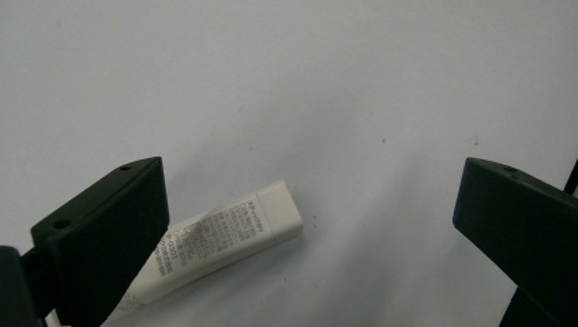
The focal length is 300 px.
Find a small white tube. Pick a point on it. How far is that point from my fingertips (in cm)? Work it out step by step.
Where the fingertips would meet: pixel (315, 168), depth ≈ 11.2 cm
Small white tube: pixel (217, 237), depth ≈ 10.6 cm
Forward = object depth - fingertip depth = 10.6 - 11.2 = -0.6 cm
Right of the fingertips ≈ -3.6 cm
Down from the fingertips ≈ 2.5 cm
Distance = √(forward² + right² + down²) = √((-0.6)² + (-3.6)² + 2.5²) = 4.4 cm
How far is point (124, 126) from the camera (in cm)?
14.9
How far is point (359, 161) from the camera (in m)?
0.14
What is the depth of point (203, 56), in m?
0.16
